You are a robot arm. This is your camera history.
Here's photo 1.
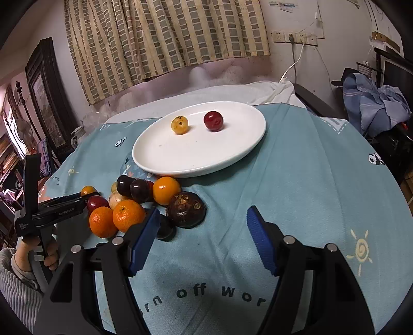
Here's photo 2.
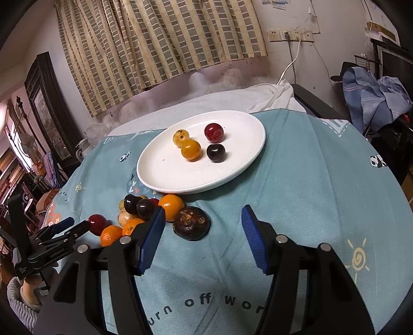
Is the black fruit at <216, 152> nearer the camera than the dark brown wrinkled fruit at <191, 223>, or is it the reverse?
dark brown wrinkled fruit

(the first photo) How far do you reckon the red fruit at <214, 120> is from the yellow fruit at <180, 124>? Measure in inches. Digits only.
2.9

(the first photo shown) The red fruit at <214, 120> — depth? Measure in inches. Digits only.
11.7

